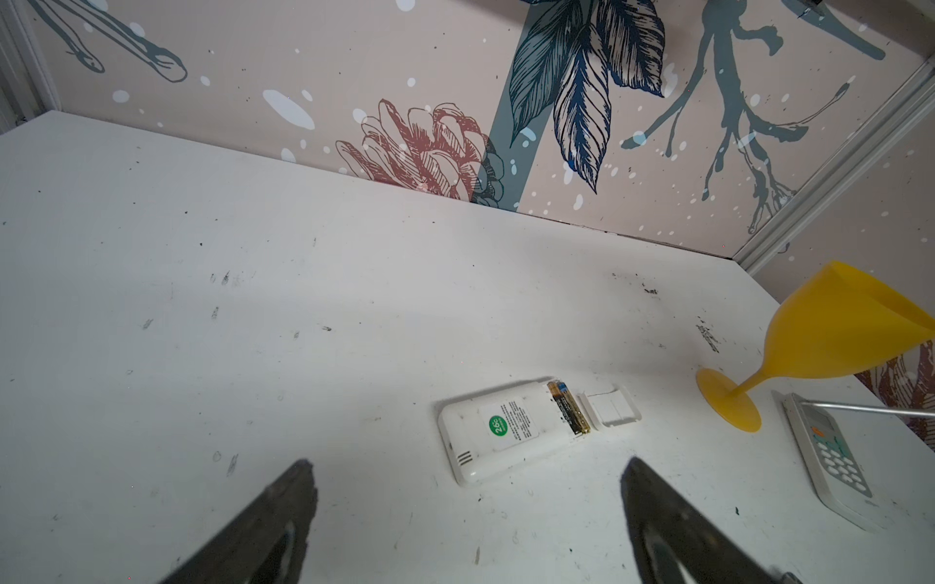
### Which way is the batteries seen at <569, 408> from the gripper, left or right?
right

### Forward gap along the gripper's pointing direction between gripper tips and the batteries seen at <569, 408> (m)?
0.148

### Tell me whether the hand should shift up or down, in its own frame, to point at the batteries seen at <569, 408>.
down

